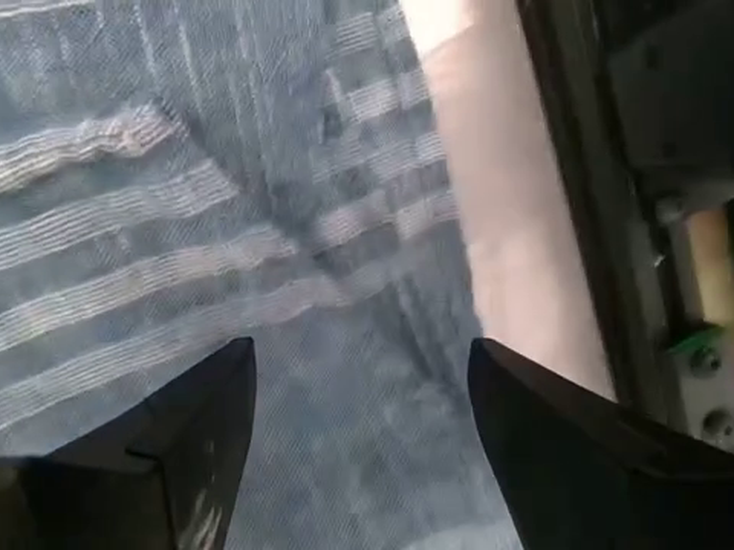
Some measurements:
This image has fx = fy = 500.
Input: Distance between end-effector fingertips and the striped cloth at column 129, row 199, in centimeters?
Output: 6 centimeters
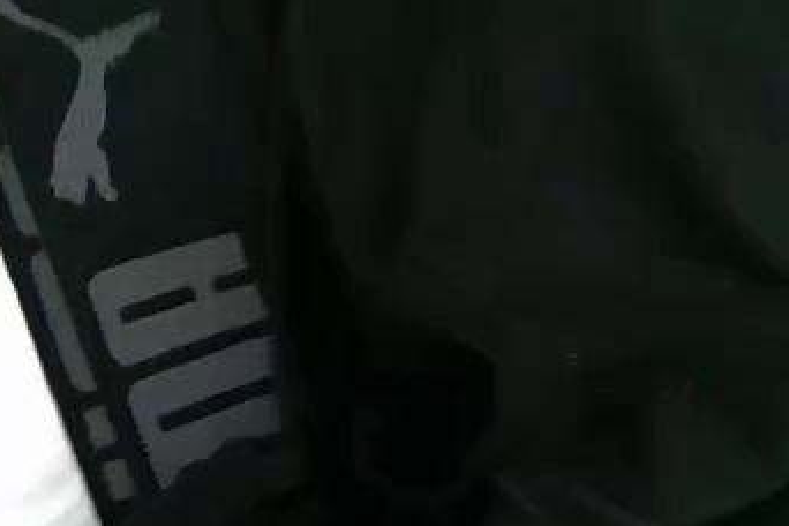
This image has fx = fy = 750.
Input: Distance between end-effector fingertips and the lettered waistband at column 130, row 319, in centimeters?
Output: 5 centimeters
